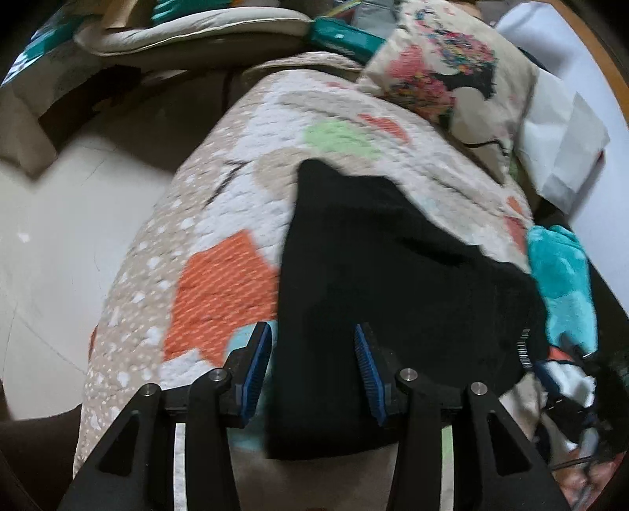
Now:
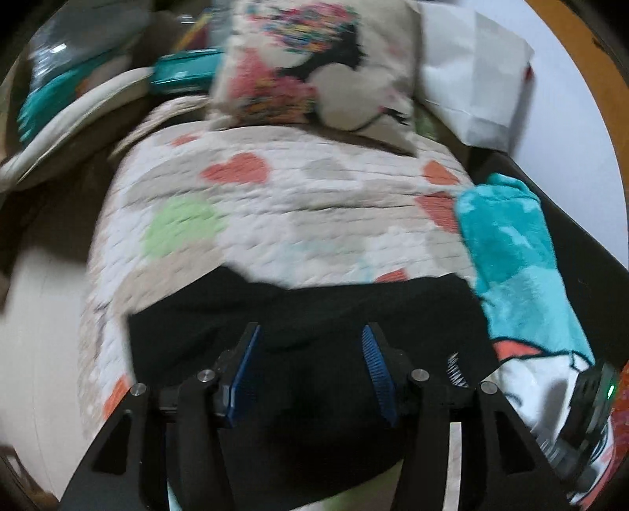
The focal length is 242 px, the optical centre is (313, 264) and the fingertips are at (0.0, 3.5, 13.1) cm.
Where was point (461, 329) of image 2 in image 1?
[533, 311]
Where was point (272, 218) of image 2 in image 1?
[413, 174]
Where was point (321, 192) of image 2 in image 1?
[448, 174]
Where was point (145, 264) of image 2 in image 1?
[306, 148]
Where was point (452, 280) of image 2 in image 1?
[528, 278]
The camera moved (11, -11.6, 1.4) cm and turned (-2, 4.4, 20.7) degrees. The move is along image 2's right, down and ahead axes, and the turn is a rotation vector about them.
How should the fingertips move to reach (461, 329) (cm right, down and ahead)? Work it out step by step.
Same point in image 1: (533, 311)
Lens distortion: too large to triangulate
Depth ≈ 22.0 cm
Right of the camera ≈ 16.0 cm
Down from the camera ≈ 7.1 cm
Offset = (right, down, depth) - fingertips = (16.0, 7.1, 22.0) - (0.0, 3.5, 13.1) = (16.0, 3.6, 8.9) cm
Is that point where the fingertips would close? no
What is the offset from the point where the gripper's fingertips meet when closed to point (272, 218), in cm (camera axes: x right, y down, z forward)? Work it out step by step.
Same point in image 1: (413, 174)
Lens distortion: too large to triangulate
Depth ≈ 28.4 cm
Right of the camera = (x - centre x) × depth / focal length = (272 - 313) × 28.4 / 242 = -4.8 cm
Down from the camera = (y - centre y) × depth / focal length = (218 - 264) × 28.4 / 242 = -5.4 cm
Offset = (right, down, depth) - fingertips = (-4.8, -5.4, 28.4) - (0.0, 3.5, 13.1) = (-4.8, -8.9, 15.3) cm
Is that point where the fingertips would close? no
